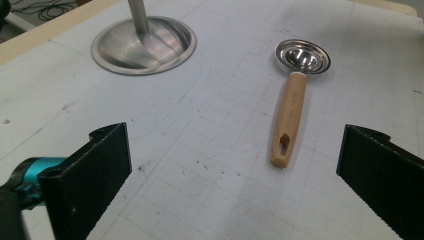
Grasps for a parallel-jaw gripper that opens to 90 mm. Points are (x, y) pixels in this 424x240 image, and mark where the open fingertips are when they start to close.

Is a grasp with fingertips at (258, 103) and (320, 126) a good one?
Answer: Yes

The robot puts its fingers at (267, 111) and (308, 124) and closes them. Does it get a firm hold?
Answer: Yes

